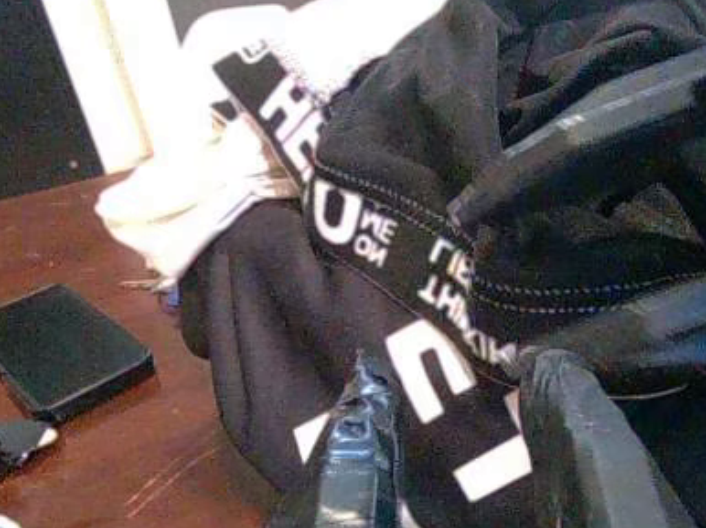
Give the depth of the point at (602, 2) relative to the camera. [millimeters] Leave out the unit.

206

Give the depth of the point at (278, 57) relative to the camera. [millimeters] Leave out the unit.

272

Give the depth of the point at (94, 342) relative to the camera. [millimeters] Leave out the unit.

442

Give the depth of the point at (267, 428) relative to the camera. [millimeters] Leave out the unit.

249

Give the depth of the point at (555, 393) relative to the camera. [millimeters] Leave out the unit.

89

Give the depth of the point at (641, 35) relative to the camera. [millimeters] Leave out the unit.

187

